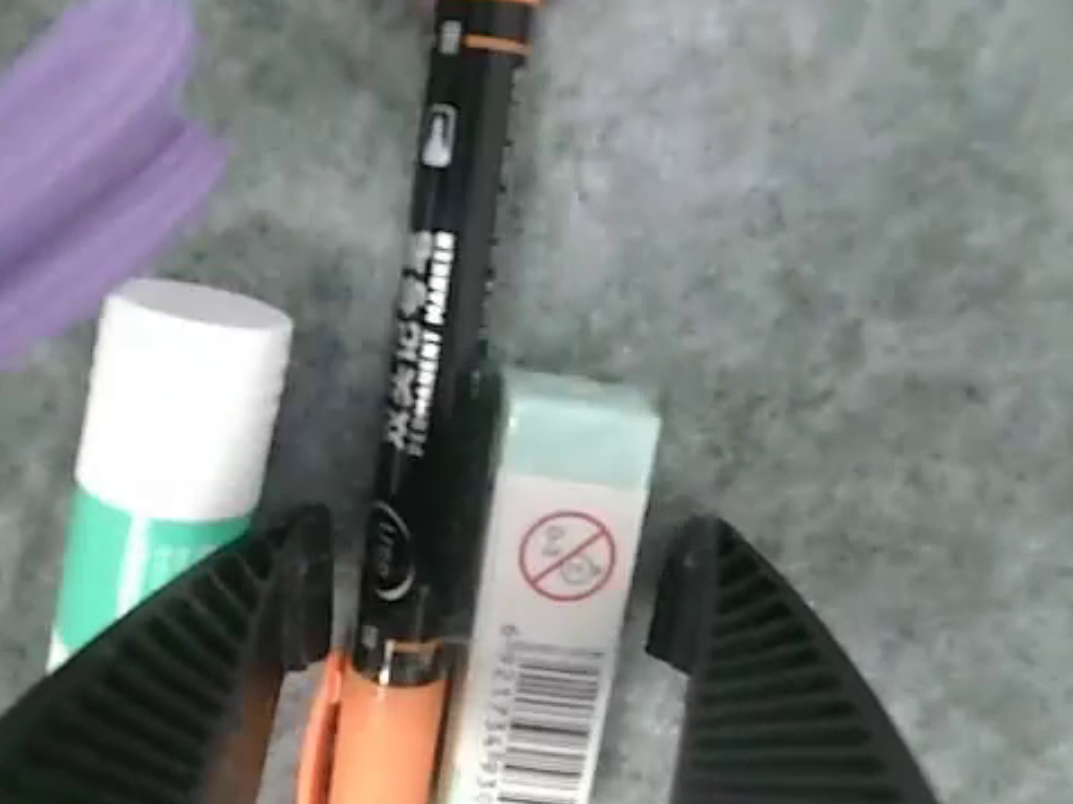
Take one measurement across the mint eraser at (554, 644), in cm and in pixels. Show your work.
True size ≈ 1.6 cm
Edges: (470, 632), (615, 654)
Apparent size = √((615 − 470)² + (654 − 632)²) = 147 px
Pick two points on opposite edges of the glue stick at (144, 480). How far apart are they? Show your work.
True size ≈ 2.0 cm
Edges: (76, 469), (259, 500)
Apparent size = √((259 − 76)² + (500 − 469)²) = 186 px
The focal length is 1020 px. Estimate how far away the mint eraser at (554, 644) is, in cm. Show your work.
Distance = focal length × true size / apparent size = 1020 × 1.6 / 147 = 11.1 cm
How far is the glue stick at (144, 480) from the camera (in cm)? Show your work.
Distance = focal length × true size / apparent size = 1020 × 2.0 / 186 = 11.0 cm
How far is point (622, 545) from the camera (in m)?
0.108
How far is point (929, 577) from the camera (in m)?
0.122
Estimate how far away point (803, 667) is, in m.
0.096
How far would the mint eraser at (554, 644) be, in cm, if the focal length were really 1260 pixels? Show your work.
Distance = focal length × true size / apparent size = 1260 × 1.6 / 147 = 13.7 cm
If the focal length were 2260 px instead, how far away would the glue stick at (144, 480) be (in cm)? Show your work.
Distance = focal length × true size / apparent size = 2260 × 2.0 / 186 = 24.3 cm
